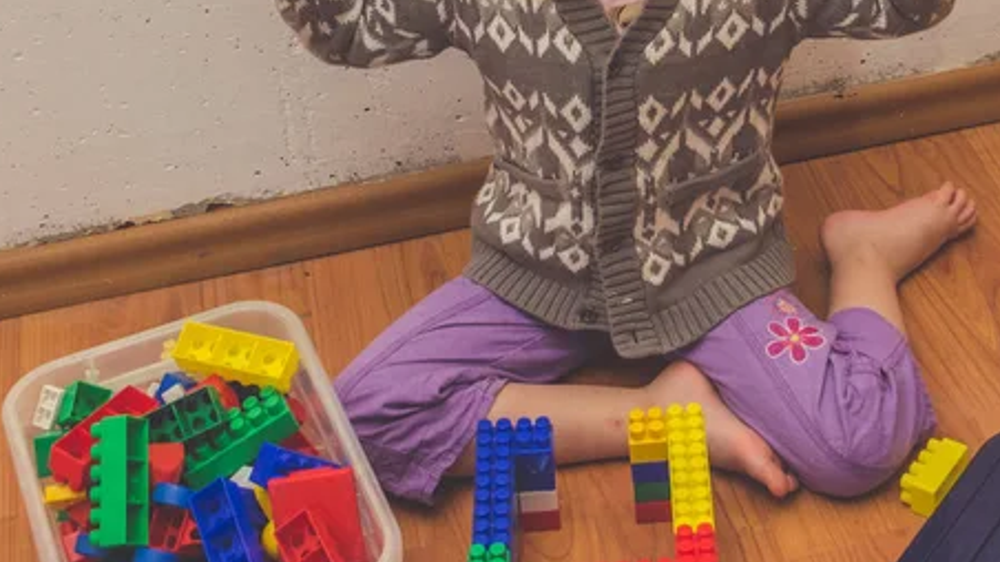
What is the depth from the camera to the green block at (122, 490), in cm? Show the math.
Opposite edges: (119, 415), (119, 547)
Real size across the line of sight ≈ 7.7 cm
Size in the image = 547 - 415 = 132 px
Focal length ≈ 1680 px
Distance = focal length · real size / size in the image = 1680 · 7.7 / 132 = 98.0 cm
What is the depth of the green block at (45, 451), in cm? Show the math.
Opposite edges: (53, 430), (40, 477)
Real size across the line of sight ≈ 3.0 cm
Size in the image = √((53 - 40)² + (477 - 430)²) = 49 px
Distance = focal length · real size / size in the image = 1680 · 3.0 / 49 = 102.9 cm
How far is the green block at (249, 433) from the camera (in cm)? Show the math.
Opposite edges: (184, 477), (290, 405)
Real size across the line of sight ≈ 7.8 cm
Size in the image = √((290 - 184)² + (477 - 405)²) = 128 px
Distance = focal length · real size / size in the image = 1680 · 7.8 / 128 = 102.4 cm
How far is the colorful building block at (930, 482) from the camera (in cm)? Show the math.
Opposite edges: (961, 442), (913, 513)
Real size across the line of sight ≈ 5.6 cm
Size in the image = √((961 - 913)² + (513 - 442)²) = 86 px
Distance = focal length · real size / size in the image = 1680 · 5.6 / 86 = 109.4 cm
